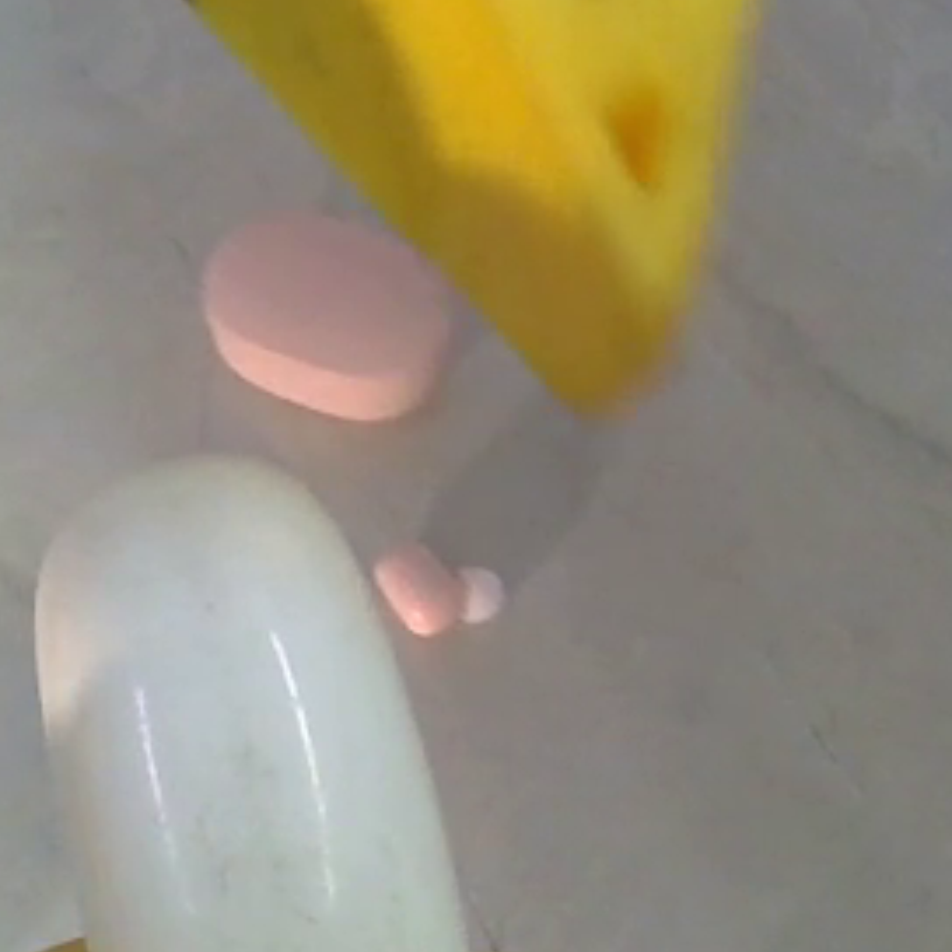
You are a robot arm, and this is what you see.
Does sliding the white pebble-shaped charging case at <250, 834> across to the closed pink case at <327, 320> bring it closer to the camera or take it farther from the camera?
Farther
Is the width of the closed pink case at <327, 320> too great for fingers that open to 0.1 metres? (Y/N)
N
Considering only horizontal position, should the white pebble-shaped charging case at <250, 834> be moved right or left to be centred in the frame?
Right
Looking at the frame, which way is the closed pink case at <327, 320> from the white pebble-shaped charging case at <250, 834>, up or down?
Up
